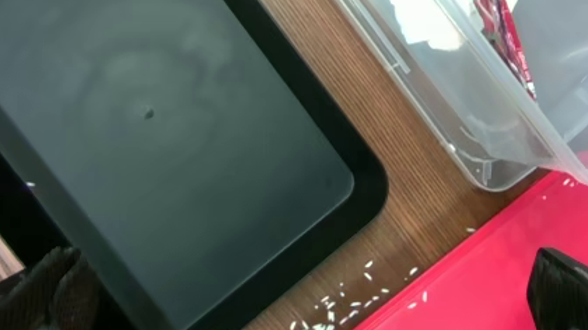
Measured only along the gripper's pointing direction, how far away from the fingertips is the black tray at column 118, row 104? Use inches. 7.5 inches
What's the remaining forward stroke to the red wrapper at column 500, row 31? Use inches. 7.7 inches
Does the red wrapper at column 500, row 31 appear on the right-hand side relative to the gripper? Yes
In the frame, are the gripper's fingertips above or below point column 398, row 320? Above
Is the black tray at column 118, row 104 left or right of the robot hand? Left
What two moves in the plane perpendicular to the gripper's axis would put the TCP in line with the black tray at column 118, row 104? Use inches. 4.9 inches to the left / 2.0 inches down
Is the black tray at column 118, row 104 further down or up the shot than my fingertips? Up
